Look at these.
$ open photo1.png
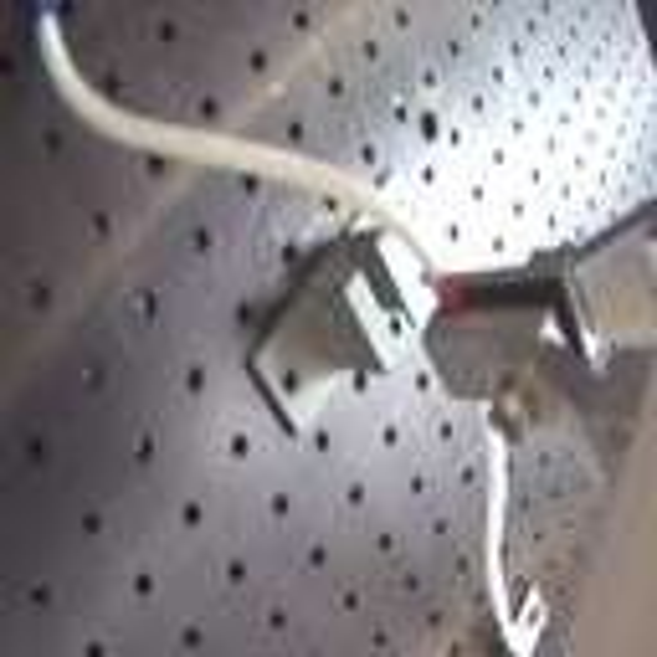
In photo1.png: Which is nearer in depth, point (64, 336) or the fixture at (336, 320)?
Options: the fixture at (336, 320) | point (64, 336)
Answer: point (64, 336)
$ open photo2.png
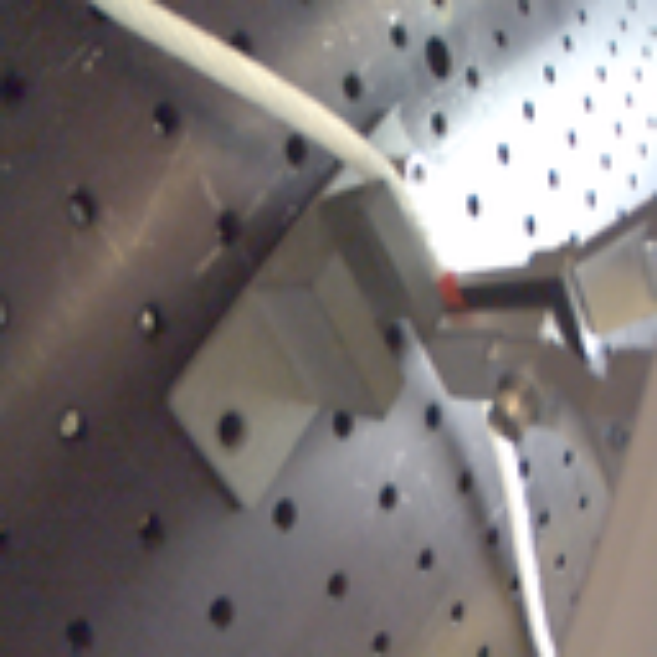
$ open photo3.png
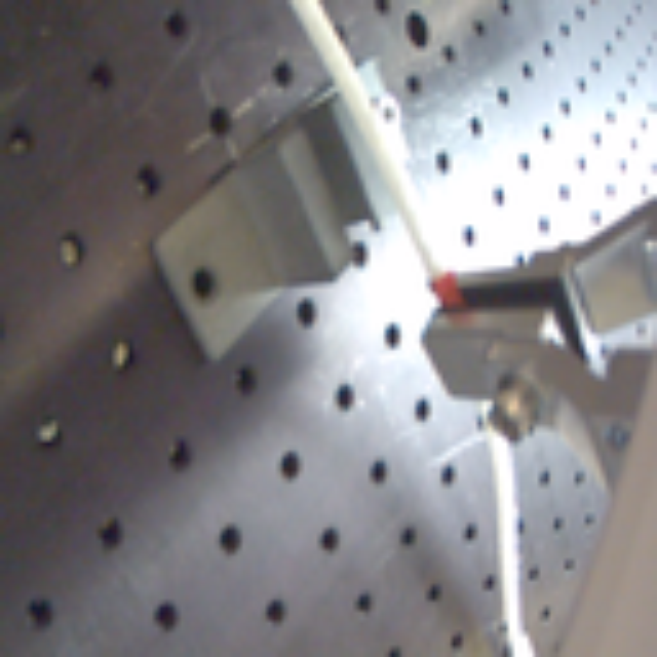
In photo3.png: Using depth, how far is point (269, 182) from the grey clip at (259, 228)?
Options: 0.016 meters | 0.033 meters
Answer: 0.016 meters
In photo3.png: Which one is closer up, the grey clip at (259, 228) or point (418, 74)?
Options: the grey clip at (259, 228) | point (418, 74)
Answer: the grey clip at (259, 228)
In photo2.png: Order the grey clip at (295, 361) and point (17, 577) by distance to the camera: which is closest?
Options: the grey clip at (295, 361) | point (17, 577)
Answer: point (17, 577)
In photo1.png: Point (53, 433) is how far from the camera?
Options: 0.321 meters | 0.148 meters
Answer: 0.148 meters
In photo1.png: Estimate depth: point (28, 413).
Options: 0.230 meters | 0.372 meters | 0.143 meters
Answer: 0.143 meters
